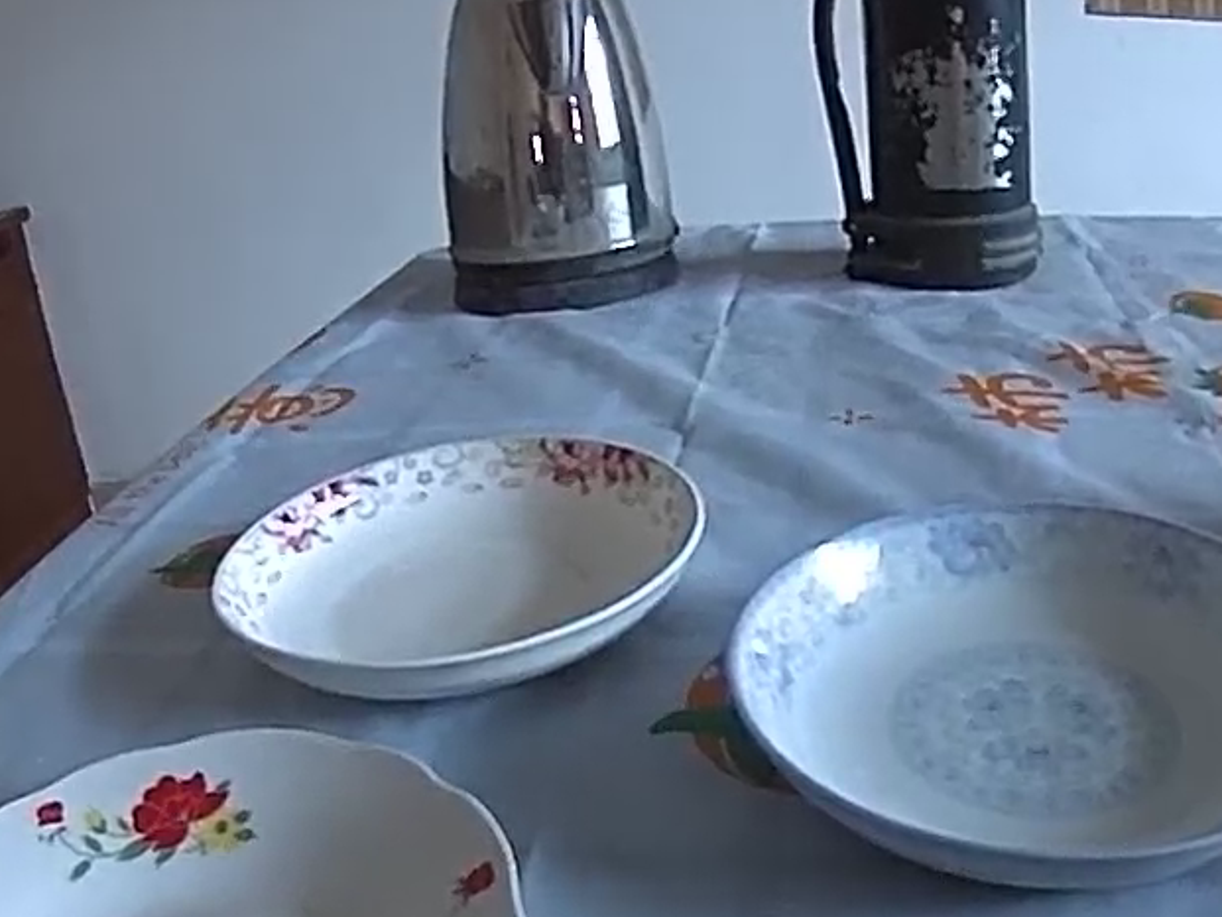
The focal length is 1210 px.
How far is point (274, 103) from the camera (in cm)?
202.8
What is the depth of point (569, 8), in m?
0.696
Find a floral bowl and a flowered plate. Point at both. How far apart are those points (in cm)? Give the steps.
Floral bowl: pixel (481, 563), depth ≈ 45.9 cm
Flowered plate: pixel (351, 900), depth ≈ 28.3 cm
Offset across the image ≈ 9.0 cm
Depth offset = 45.9 - 28.3 = 17.6 cm
Straight-line distance = sqrt(offset across the image^2 + depth offset^2) = sqrt(9.0^2 + 17.6^2) = 19.8 cm
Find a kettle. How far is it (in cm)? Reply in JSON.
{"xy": [557, 207], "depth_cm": 75.6}
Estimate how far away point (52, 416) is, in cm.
236.5
